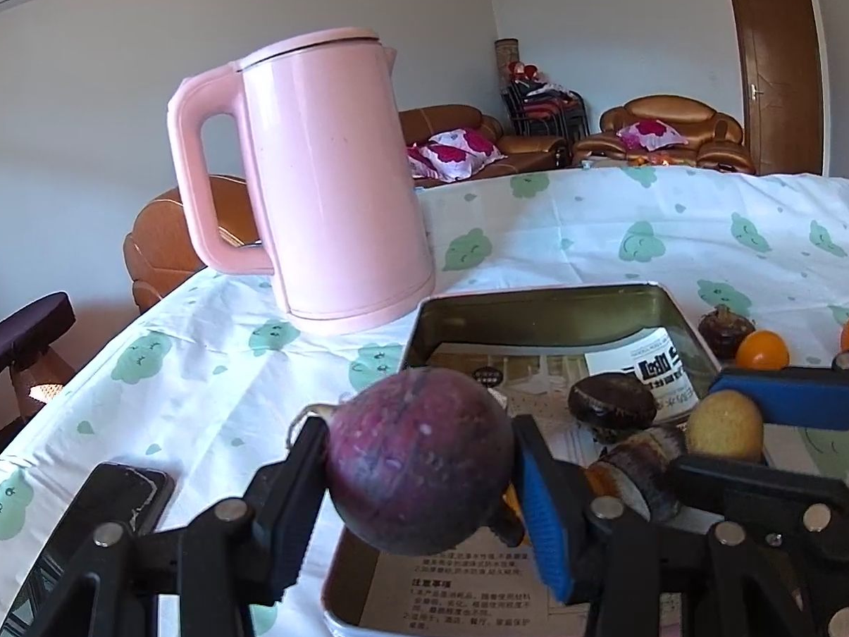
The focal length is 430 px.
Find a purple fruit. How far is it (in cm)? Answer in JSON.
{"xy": [421, 449], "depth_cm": 9.0}
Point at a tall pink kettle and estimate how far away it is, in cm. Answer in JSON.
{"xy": [343, 249], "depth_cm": 31.5}
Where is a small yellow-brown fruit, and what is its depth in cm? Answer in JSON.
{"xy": [726, 424], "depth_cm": 9.4}
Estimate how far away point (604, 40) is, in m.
3.357
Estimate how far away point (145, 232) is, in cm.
141.9
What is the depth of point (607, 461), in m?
0.143
